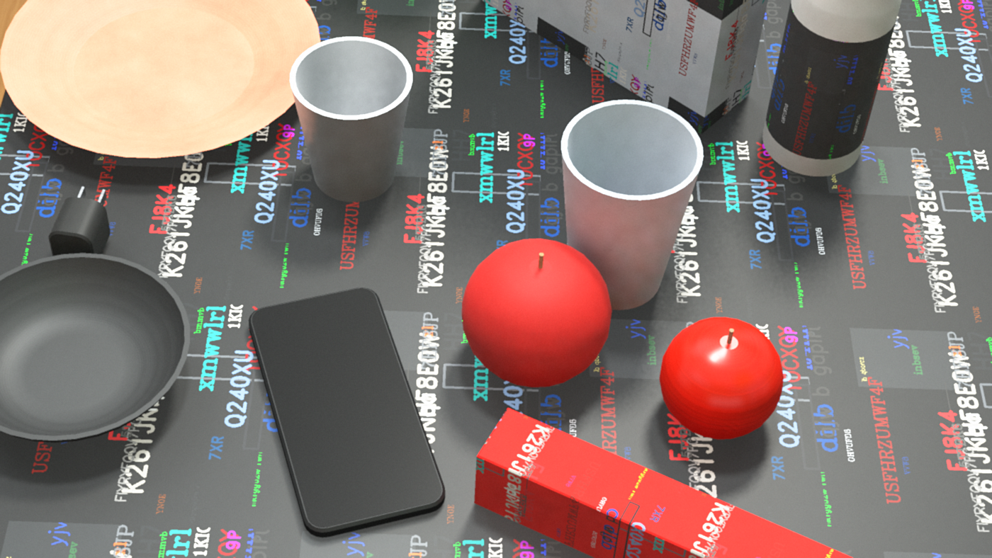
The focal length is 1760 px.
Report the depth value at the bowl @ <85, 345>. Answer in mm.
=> About 987 millimeters from the camera.
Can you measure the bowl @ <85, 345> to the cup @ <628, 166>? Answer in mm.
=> Roughly 326 millimeters.
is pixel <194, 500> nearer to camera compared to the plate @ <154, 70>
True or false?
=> true
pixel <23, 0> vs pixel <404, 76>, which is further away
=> Pixel <23, 0>, I'd say.
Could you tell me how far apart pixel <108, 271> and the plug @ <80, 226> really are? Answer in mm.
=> That's roughly 32 millimeters.
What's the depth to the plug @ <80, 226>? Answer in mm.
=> About 1007 millimeters.
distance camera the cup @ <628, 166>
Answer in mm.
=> Close to 1018 millimeters.
